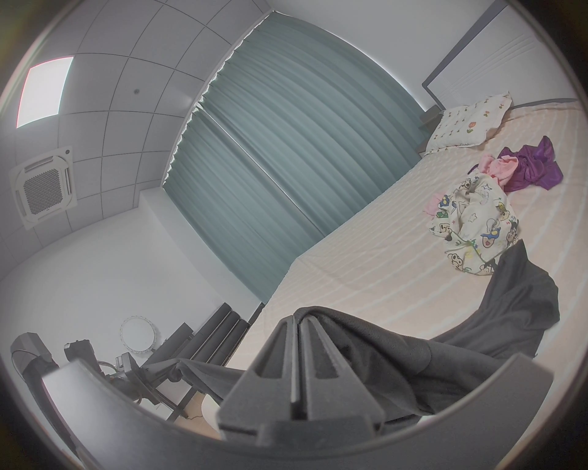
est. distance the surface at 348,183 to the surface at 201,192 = 2.1 m
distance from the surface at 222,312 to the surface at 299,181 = 2.1 m
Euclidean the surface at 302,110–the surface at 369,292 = 1.7 m
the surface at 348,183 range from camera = 1.5 m
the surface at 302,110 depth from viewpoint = 1.4 m
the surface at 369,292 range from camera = 0.5 m
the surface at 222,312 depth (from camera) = 2.1 m
